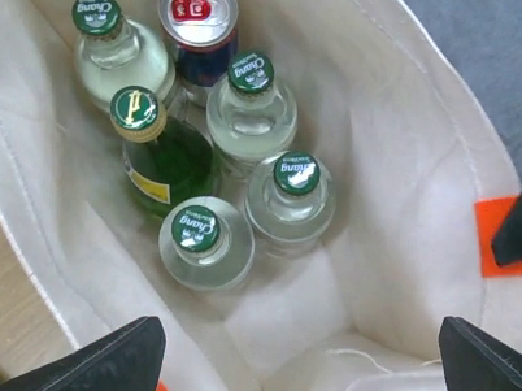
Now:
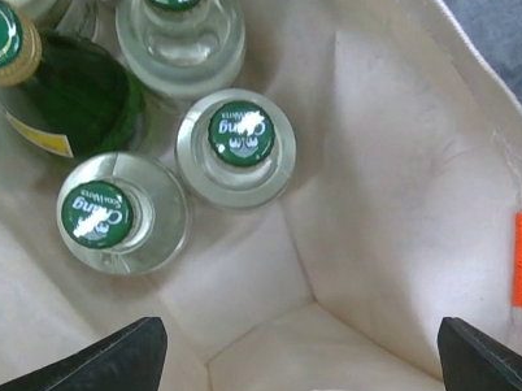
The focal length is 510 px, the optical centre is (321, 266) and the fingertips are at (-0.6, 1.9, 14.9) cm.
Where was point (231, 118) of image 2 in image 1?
[289, 162]
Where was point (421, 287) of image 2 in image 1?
[421, 282]
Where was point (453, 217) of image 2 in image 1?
[436, 219]
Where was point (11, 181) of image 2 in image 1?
[124, 222]
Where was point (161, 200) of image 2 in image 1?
[236, 229]
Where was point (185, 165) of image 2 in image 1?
[252, 208]
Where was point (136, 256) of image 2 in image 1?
[215, 269]
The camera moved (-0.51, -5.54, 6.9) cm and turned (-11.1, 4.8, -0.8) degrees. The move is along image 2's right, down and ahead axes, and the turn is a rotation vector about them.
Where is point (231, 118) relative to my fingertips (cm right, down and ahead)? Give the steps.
In image 1: (289, 162)
Lens distortion: small
Without the rotation = (289, 162) rotated by (11.1, -4.8, 0.8) degrees = (245, 51)
Disparity in y = 51 - 118 = -67 px
Pixels from centre = 51 - 266 = -215 px
Depth = (focal length × move down - pixels from centre × move ahead) / disparity = (510 × (-5.54) - (-215) × 6.9) / (-67) = (-2825.4 - (-1483.5)) / (-67) = -1341.9 / (-67) = 20.0 cm
Right of the camera = (x - centre x) × depth / focal length = (231 - 321) × 20.0 / 510 = -3.5 cm
Down from the camera = (y - centre y) × depth / focal length = (118 - 266) × 20.0 / 510 = -5.8 cm
Offset = (right, down, depth) - fingertips = (-3.5, -5.8, 20.0) - (-0.6, 1.9, 14.9) = (-2.9, -7.7, 5.1) cm
Between the fingers? no
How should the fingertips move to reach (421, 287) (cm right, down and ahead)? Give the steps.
In image 1: (421, 282)
Lens distortion: small
Without the rotation = (421, 282) rotated by (11.1, -4.8, 0.8) degrees = (379, 184)
Disparity in y = 184 - 287 = -103 px
Pixels from centre = 184 - 266 = -82 px
Depth = (focal length × move down - pixels from centre × move ahead) / disparity = (510 × (-5.54) - (-82) × 6.9) / (-103) = (-2825.4 - (-565.8)) / (-103) = -2259.6 / (-103) = 21.9 cm
Right of the camera = (x - centre x) × depth / focal length = (421 - 321) × 21.9 / 510 = 4.3 cm
Down from the camera = (y - centre y) × depth / focal length = (287 - 266) × 21.9 / 510 = 0.9 cm
Offset = (right, down, depth) - fingertips = (4.3, 0.9, 21.9) - (-0.6, 1.9, 14.9) = (4.9, -1.0, 7.0) cm
Between the fingers? no
